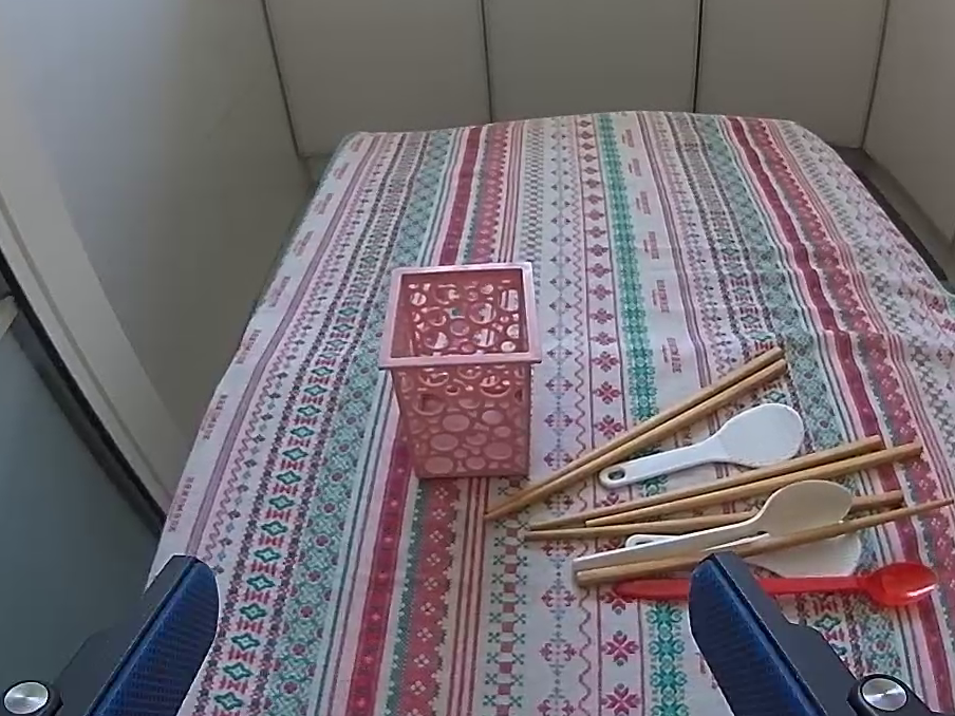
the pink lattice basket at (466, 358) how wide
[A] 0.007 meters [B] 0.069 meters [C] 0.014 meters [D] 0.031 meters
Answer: B
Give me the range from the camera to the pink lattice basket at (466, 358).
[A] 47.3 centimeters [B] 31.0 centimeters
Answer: B
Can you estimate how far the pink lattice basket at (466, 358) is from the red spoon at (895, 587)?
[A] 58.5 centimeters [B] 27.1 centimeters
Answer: B
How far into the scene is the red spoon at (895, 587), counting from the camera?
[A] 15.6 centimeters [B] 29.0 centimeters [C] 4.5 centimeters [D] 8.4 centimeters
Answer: B
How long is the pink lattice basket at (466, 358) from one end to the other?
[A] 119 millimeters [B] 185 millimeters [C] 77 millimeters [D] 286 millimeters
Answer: A
